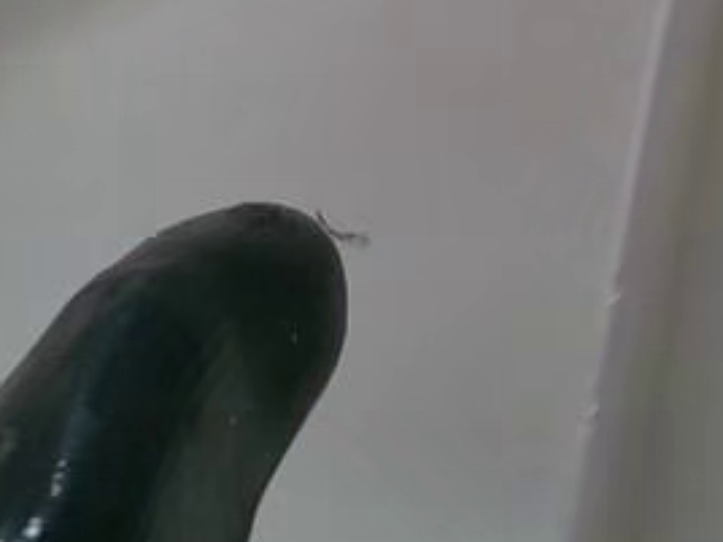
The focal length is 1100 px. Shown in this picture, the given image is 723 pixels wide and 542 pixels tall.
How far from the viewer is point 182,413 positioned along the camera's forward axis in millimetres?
69

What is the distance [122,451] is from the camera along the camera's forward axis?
6.5 centimetres

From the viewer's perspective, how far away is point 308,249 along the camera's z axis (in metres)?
0.096

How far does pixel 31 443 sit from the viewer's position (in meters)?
0.064

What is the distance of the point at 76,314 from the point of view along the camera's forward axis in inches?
3.01

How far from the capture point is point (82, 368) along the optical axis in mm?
69
